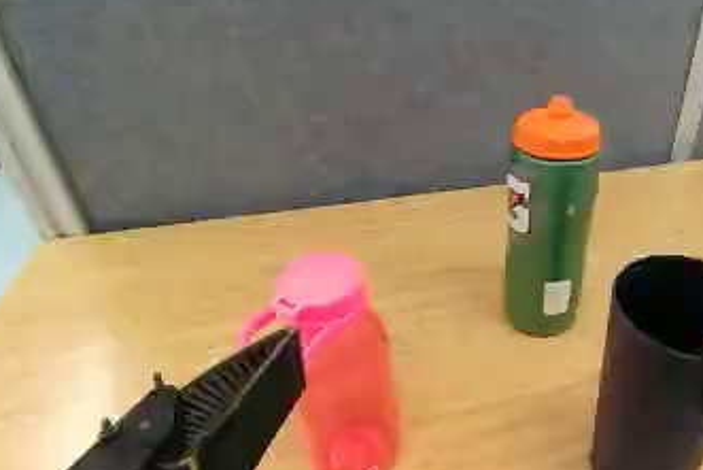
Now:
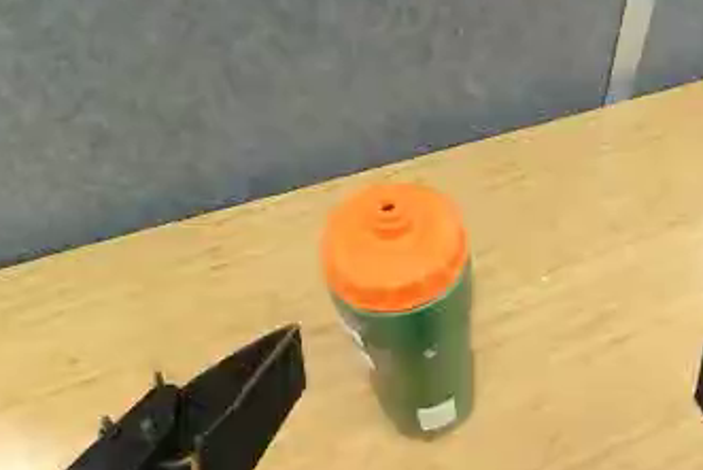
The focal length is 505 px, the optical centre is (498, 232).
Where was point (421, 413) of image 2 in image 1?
[547, 288]
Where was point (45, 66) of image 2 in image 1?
[307, 74]
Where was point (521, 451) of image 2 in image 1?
hidden
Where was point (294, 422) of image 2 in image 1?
[437, 318]
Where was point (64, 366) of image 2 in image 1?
[269, 272]
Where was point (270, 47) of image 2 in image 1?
[442, 83]
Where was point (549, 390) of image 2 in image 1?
hidden
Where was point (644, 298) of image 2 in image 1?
out of view
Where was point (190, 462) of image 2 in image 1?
on the gripper
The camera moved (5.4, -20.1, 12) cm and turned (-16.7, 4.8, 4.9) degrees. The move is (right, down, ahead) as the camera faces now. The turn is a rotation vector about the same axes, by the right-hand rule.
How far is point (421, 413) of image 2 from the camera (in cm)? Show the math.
Match in image 1: (547, 288)
Lens distortion: small
With the camera's turn undone = (547, 288) rotated by (16.7, -4.8, -4.9) degrees = (503, 137)
Disparity in y = 137 − 413 = -276 px
Pixels from centre = 137 − 232 = -95 px
Depth = (focal length × move down − pixels from centre × move ahead) / disparity = (505 × (-20.1) − (-95) × 12) / (-276) = (-10150.5 − (-1140)) / (-276) = -9010.5 / (-276) = 32.6 cm
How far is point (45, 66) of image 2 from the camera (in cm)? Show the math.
Match in image 1: (307, 74)
Lens distortion: small
With the camera's turn undone = (307, 74) rotated by (16.7, -4.8, -4.9) degrees = (201, -97)
Disparity in y = -97 − 66 = -163 px
Pixels from centre = -97 − 232 = -329 px
Depth = (focal length × move down − pixels from centre × move ahead) / disparity = (505 × (-20.1) − (-329) × 12) / (-163) = (-10150.5 − (-3948)) / (-163) = -6202.5 / (-163) = 38.1 cm
